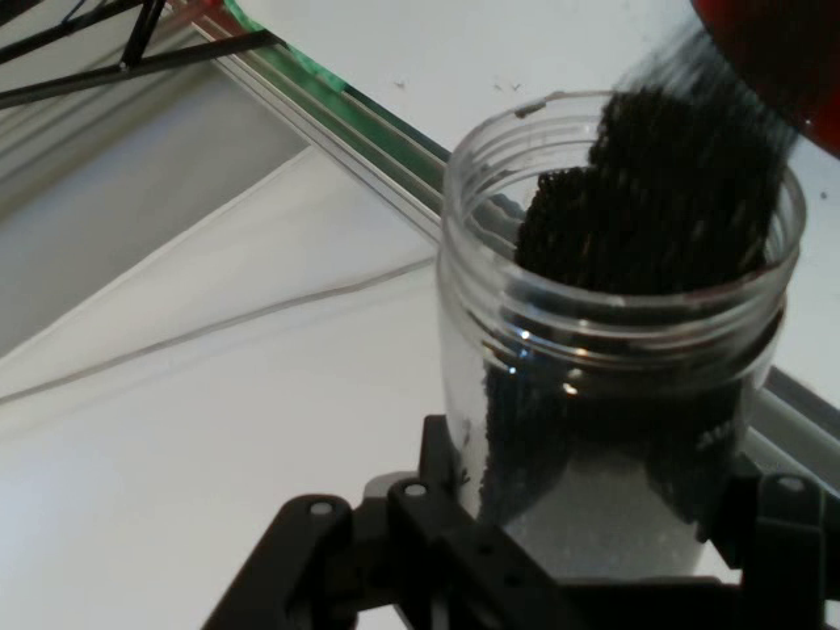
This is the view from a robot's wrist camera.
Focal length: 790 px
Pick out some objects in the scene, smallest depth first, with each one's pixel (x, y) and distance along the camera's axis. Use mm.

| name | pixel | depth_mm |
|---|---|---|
| red container | [777, 46] | 218 |
| black metal rack | [133, 63] | 798 |

